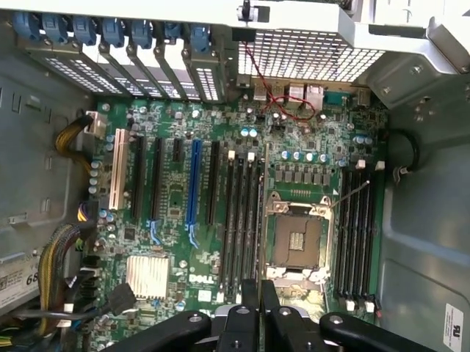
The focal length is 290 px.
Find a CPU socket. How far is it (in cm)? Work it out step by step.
Pixel: (297, 242)
Opposite edges: (295, 283), (300, 202)
Apparent size = sqrt((300 - 295)**2 + (283 - 202)**2) = 81 px
Real size ~ 8.7 cm
Distance from the camera = focal length * real size / apparent size = 290 * 8.7 / 81 = 31.1 cm
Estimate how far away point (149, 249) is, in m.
0.317
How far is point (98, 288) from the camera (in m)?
0.316
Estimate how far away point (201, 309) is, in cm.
31.5
